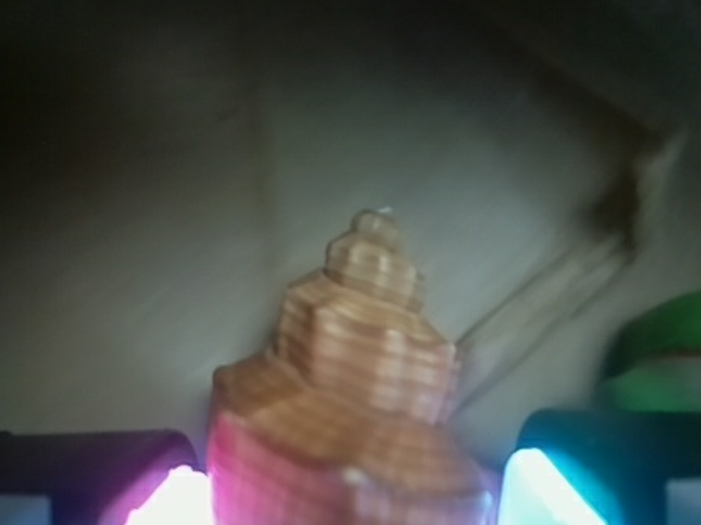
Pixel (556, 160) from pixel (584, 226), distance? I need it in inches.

0.5 inches.

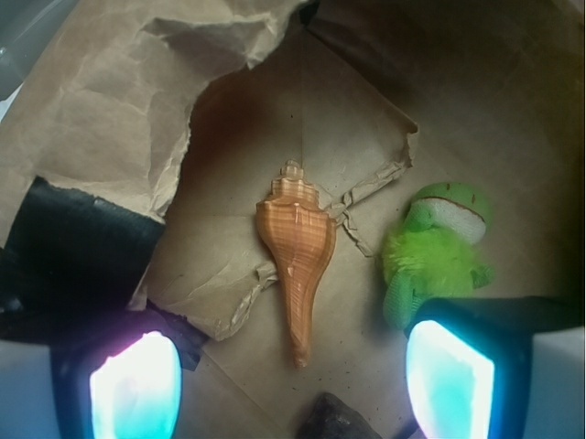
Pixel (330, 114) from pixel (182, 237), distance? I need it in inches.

3.8 inches.

